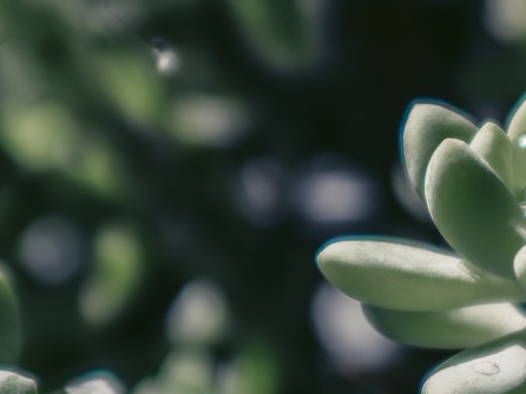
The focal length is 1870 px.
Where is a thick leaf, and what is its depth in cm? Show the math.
Position in the image: (409, 276)
Opposite edges: (317, 260), (520, 295)
Span in the image = √((520 - 317)² + (295 - 260)²) = 206 px
True span ≈ 1.9 cm
Distance = focal length × true span / span in the image = 1870 × 1.9 / 206 = 17.2 cm
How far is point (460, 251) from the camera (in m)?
0.167
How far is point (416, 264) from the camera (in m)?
0.169
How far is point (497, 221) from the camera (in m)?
0.166
